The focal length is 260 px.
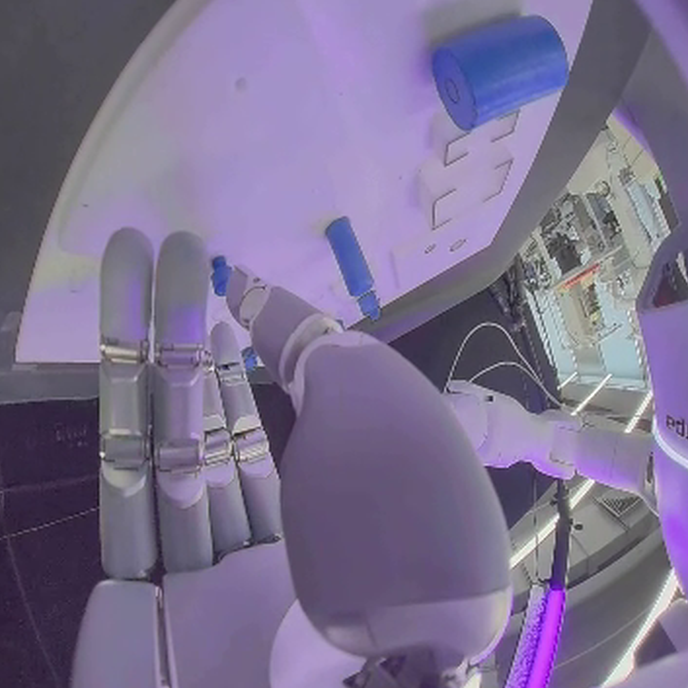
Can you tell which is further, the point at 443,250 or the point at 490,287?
the point at 490,287

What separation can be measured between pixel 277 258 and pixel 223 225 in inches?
2.03

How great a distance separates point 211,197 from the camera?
0.107 metres

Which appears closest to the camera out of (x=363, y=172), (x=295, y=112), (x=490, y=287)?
(x=295, y=112)

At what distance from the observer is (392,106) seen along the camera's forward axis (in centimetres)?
11.4

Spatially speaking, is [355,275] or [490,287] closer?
[355,275]

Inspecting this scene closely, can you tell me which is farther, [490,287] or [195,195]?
[490,287]

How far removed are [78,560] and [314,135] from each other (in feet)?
2.655

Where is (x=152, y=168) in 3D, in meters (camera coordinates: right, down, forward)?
(-0.071, -0.058, 0.077)

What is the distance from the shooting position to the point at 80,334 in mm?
117

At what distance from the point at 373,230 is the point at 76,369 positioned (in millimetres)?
268

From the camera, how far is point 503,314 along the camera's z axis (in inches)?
30.09

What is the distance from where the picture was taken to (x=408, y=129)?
0.131 metres

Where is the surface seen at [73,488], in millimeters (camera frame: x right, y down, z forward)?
(-667, 273, 378)

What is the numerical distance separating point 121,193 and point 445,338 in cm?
81.7

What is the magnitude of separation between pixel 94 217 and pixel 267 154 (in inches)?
3.10

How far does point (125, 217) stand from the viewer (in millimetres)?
84

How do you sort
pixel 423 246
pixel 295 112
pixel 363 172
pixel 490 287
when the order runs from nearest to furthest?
pixel 295 112
pixel 363 172
pixel 423 246
pixel 490 287

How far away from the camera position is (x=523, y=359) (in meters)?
0.737

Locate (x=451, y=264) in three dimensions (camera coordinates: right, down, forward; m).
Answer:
(0.159, -0.096, 0.374)

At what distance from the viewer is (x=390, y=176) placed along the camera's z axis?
0.160 m

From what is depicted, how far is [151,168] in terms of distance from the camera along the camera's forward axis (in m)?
0.077

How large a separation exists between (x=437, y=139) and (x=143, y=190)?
157 millimetres
